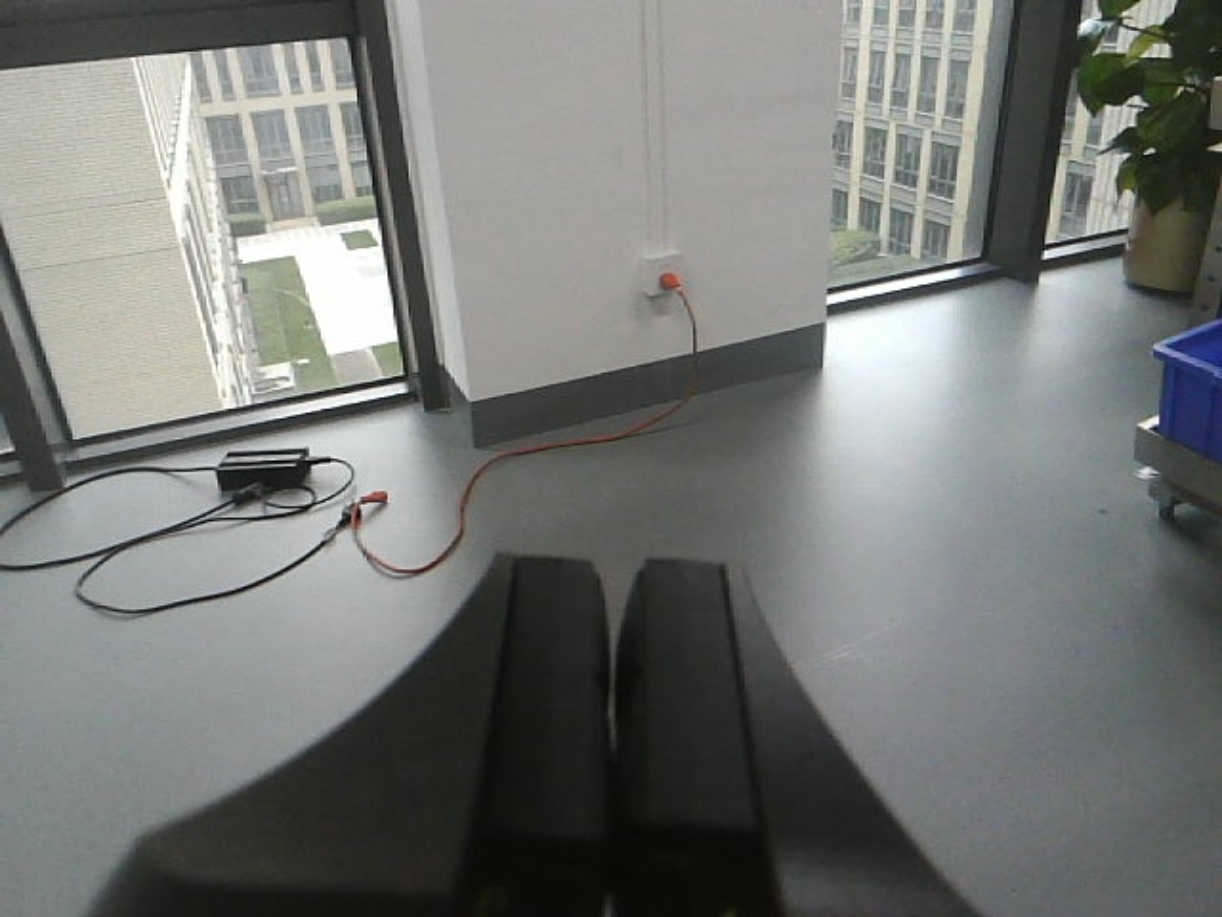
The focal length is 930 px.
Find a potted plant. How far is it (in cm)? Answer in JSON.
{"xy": [1169, 65], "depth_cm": 246.1}
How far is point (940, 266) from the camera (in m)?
2.782
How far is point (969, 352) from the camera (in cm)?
233.7
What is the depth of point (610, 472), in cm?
192.6
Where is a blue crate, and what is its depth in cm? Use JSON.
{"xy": [1190, 405], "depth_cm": 149.1}
